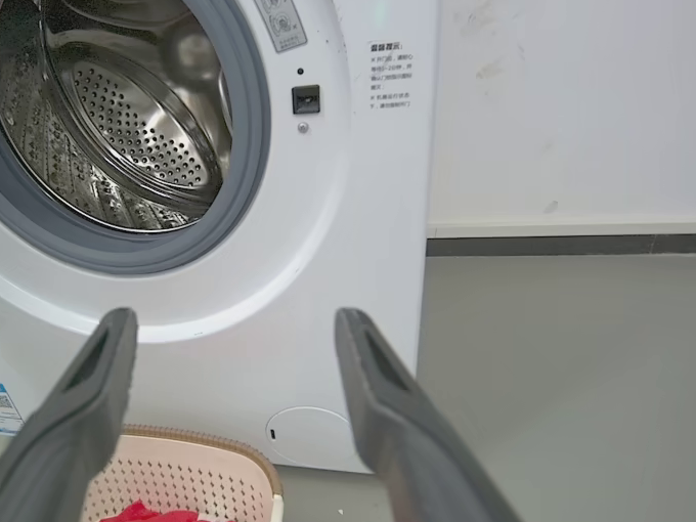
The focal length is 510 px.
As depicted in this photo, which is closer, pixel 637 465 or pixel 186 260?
pixel 186 260

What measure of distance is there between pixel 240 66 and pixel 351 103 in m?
0.097

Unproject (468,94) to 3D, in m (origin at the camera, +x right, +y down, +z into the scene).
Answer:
(0.205, -0.295, 0.996)

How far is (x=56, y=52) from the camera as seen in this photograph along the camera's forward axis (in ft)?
2.468

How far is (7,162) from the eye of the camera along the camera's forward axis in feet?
1.662

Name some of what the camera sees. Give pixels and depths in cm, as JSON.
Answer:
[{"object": "dark skirting", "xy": [599, 242], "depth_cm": 111.9}]

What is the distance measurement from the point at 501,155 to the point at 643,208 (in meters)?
0.285

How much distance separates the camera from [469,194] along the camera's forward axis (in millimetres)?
1085

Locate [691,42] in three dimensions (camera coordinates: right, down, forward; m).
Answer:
(0.539, -0.348, 0.957)

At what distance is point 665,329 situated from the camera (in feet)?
3.063

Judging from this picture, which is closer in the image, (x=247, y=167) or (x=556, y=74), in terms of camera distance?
(x=247, y=167)

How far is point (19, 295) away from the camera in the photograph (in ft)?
1.740

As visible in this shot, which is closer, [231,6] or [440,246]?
[231,6]

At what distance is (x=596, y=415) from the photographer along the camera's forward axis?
77.3 centimetres

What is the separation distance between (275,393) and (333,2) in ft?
1.299

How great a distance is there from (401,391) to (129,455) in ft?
1.851

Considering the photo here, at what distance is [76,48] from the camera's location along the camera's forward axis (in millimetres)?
753

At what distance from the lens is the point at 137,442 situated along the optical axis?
0.540 meters
